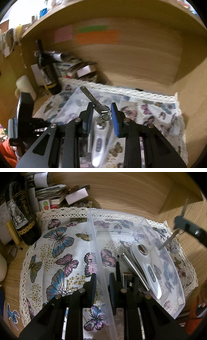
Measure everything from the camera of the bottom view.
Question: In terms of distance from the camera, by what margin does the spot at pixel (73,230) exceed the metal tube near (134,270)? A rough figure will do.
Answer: ~5 cm

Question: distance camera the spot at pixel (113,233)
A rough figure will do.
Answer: ~23 cm

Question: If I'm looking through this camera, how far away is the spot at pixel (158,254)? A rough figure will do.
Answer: ~16 cm

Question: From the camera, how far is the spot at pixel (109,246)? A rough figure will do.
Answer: ~20 cm

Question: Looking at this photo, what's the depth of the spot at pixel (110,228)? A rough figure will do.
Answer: ~22 cm

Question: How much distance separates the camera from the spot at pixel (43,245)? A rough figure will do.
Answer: ~16 cm

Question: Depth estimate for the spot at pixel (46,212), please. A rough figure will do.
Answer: ~17 cm

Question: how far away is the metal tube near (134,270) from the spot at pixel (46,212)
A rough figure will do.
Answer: ~29 cm

